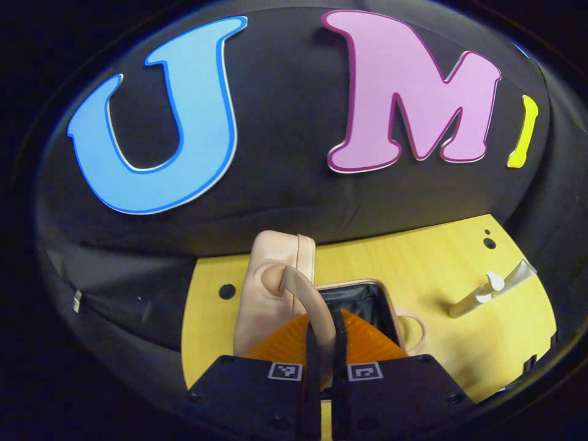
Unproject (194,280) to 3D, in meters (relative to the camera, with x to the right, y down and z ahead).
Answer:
(-0.292, 0.187, 0.491)

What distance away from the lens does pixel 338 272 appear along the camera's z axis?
1.514 ft

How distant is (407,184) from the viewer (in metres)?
0.339

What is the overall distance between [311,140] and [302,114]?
0.048 m

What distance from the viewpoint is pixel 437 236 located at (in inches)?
18.98

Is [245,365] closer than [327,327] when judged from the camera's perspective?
Yes

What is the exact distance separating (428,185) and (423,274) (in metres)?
0.257

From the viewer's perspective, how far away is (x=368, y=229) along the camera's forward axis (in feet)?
1.553

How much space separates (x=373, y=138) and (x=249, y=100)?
0.182 metres

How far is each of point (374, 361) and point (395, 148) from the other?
31.4 centimetres

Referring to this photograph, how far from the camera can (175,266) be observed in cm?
55.2

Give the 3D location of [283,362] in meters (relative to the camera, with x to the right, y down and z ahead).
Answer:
(-0.009, 0.076, 0.072)

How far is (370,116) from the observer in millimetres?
220

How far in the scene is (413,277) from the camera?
0.407 m

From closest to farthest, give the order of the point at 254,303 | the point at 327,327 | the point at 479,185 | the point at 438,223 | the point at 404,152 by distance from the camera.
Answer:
the point at 327,327 < the point at 254,303 < the point at 404,152 < the point at 479,185 < the point at 438,223

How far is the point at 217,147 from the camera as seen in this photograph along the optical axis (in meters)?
0.240

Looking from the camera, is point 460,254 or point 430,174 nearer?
point 430,174
